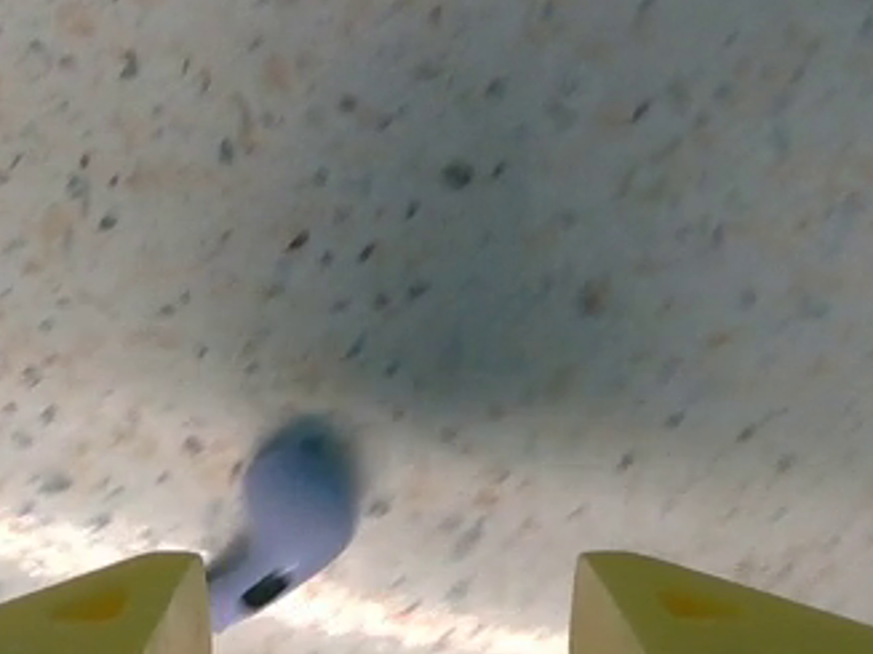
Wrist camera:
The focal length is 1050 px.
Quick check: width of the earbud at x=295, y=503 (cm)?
1.5
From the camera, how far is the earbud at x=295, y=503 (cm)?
14.0
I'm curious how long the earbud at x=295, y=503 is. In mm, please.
27
